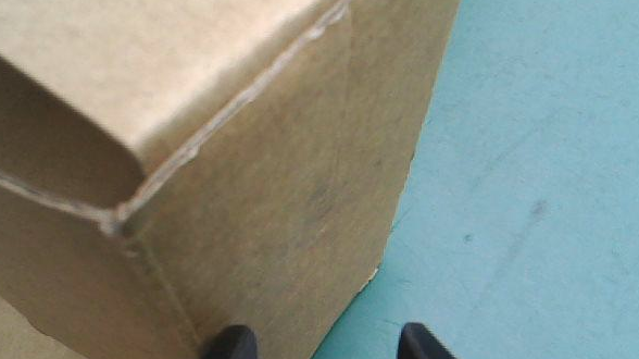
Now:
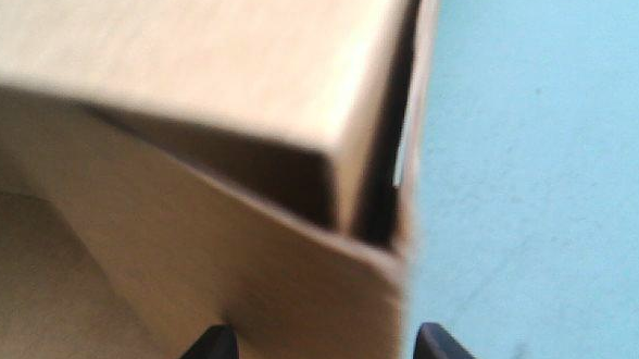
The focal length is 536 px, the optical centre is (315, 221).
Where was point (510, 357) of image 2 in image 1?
[529, 211]
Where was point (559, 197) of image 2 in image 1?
[589, 76]
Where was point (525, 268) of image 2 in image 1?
[551, 136]
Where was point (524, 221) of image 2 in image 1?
[554, 96]
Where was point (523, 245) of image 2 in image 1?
[550, 117]
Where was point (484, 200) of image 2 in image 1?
[517, 76]
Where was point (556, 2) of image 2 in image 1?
out of view
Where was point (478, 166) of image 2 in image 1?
[514, 45]
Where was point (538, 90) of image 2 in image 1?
out of view
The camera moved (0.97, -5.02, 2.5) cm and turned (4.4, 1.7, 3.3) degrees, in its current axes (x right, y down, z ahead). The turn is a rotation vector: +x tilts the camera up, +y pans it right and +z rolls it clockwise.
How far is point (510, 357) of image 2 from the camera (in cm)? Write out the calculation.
Same point in image 1: (529, 211)
Lens distortion: small
With the camera's turn undone = (529, 211) rotated by (-4.4, -1.7, -3.3) degrees = (511, 240)
Shift in y = 240 - 357 = -117 px
Pixels from centre = 240 - 221 = 19 px
Depth = (focal length · move down - pixels from centre · move ahead) / shift = (536 · (-5.02) - 19 · 2.5) / (-117) = (-2690.72 - 47.5) / (-117) = -2738.22 / (-117) = 23.4 cm
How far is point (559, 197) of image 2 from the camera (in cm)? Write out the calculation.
Same point in image 1: (589, 76)
Lens distortion: small
With the camera's turn undone = (589, 76) rotated by (-4.4, -1.7, -3.3) degrees = (557, 107)
Shift in y = 107 - 197 = -90 px
Pixels from centre = 107 - 221 = -114 px
Depth = (focal length · move down - pixels from centre · move ahead) / shift = (536 · (-5.02) - (-114) · 2.5) / (-90) = (-2690.72 - (-285)) / (-90) = -2405.72 / (-90) = 26.7 cm
